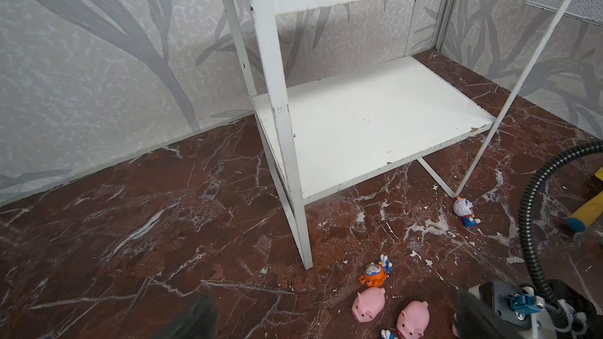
Q1. Would the orange figurine located at column 374, row 275 require a move to the left to line up with the stationary gripper? (Y/N)
A1. Y

Q2. In the wrist camera image, does the white-blue figurine located at column 466, row 210 need to be moved right or left to be at the orange figurine located at column 374, row 275?
A2. left

Q3. Toward the orange figurine located at column 374, row 275 in the image: is the white-blue figurine located at column 466, row 210 moved up or down?
A3. down

Q4. Advancing 9 centimeters: do the gripper fingertips pass the orange figurine located at column 374, row 275? (Y/N)
A4. N

Q5. do the fingertips overshoot the white-blue figurine located at column 466, row 210 when the gripper goes 61 centimeters forward? (Y/N)
A5. Y

